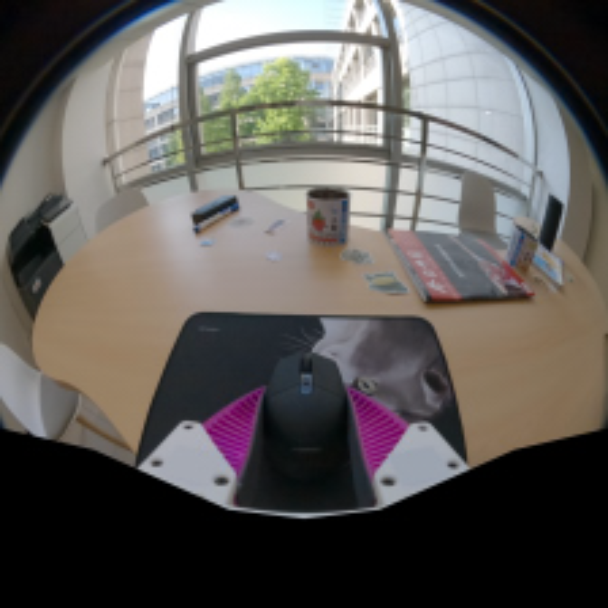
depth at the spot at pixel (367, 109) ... 1.15 m
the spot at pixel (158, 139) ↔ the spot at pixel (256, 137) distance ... 0.86 m
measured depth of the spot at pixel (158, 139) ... 1.26 m
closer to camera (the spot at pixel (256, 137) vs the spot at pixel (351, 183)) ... The spot at pixel (256, 137)
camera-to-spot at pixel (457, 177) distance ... 1.34 m
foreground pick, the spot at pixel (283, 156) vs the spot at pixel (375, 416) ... The spot at pixel (375, 416)
